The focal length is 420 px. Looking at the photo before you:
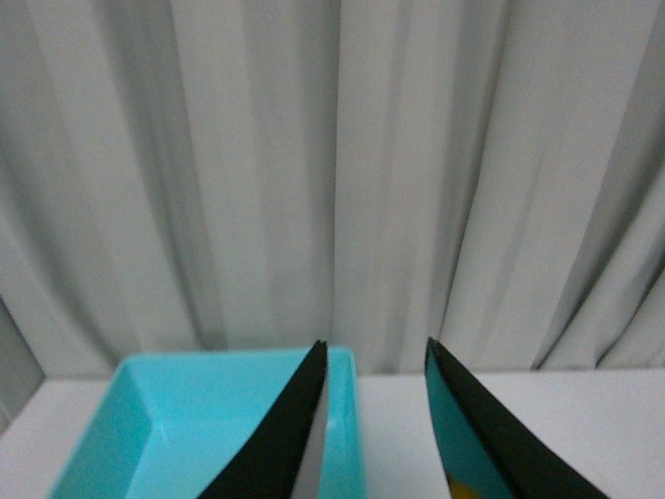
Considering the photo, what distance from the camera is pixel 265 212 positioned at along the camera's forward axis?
389mm

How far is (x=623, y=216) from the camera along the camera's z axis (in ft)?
1.37

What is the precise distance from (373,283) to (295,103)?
0.643ft

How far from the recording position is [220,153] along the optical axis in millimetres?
356

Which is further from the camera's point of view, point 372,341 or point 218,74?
point 372,341

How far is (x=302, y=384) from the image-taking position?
3.19 inches

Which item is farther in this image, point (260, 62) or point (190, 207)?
point (190, 207)

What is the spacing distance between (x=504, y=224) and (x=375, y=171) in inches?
5.43

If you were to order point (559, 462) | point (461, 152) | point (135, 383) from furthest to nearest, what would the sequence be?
point (135, 383), point (461, 152), point (559, 462)

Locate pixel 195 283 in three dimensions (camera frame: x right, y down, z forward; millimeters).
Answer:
(-146, 30, 445)

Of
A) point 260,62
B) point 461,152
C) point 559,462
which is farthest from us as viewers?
point 461,152

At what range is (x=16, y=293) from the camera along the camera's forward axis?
0.44 meters

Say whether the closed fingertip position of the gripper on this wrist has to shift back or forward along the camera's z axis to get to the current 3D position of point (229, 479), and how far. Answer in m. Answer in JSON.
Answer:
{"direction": "back", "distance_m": 0.042}

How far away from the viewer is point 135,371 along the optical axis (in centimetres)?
43.3

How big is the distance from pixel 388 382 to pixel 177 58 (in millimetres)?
430

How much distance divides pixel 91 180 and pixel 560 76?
0.40 m

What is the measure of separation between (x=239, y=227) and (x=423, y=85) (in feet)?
0.67

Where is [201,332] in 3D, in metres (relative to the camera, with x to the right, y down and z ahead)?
(-0.152, 0.089, 0.481)

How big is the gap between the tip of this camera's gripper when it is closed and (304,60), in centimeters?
29.1

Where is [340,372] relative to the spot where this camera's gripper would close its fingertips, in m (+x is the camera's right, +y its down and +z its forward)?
(0.000, 0.103, 0.340)

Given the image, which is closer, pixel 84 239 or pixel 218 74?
pixel 218 74

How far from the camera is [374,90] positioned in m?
0.33

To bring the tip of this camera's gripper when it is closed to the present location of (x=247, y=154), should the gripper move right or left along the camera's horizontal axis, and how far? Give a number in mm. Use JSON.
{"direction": "left", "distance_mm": 82}

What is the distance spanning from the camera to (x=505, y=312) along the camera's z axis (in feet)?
1.53

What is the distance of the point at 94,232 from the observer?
401 mm

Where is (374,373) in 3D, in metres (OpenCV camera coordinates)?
(0.054, 0.151, 0.530)

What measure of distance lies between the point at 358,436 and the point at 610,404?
359mm
